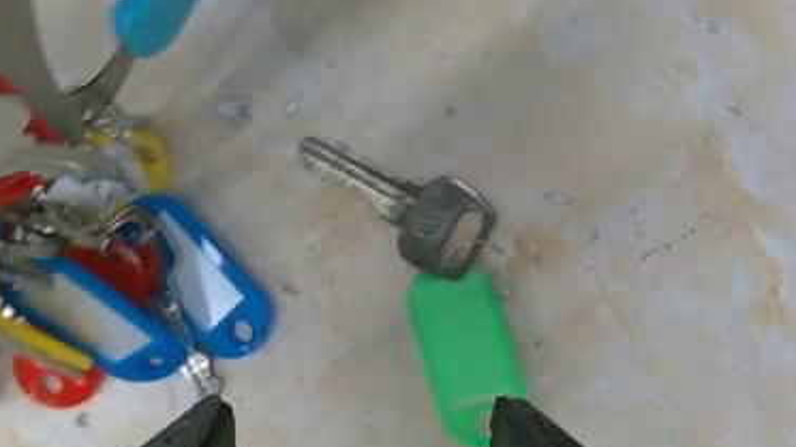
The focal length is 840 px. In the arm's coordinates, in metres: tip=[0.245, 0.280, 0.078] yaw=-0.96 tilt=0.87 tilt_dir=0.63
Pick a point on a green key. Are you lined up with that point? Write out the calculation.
Green key: pixel (458, 321)
Where the gripper would land if lowered vertically: (377, 376)
Gap right in the image ≈ 0.020 m
Gap up in the image ≈ 0.014 m
Image right, in the arm's axes = (cos(yaw), sin(yaw)) = (cos(-0.96), sin(-0.96)) = (0.574, -0.819)
Image up, in the arm's axes = (-sin(yaw), cos(yaw)) = (0.819, 0.574)
Move = gap right × image right + gap up × image up = 0.020 × (0.574, -0.819) + 0.014 × (0.819, 0.574) = (0.023, -0.008) m
Target = tip + move = (0.245, 0.280) + (0.023, -0.008) = (0.268, 0.272) m
Length of the move = √(0.023² + (-0.008)²) = 0.024 m
Lined up (within 0.02 m)? 0.024 ≥ 0.02, so no
